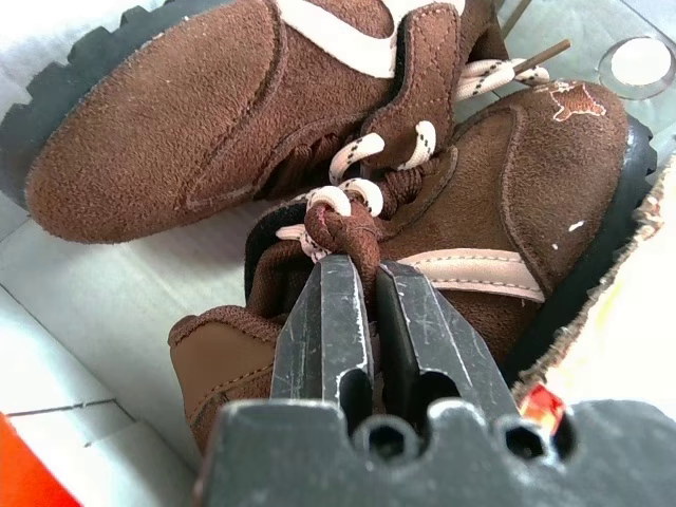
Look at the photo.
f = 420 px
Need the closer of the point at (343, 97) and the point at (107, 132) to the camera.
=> point at (107, 132)
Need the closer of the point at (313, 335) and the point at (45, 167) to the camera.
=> point at (313, 335)
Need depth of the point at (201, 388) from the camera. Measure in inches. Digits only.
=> 4
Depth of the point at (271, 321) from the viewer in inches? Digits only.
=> 4
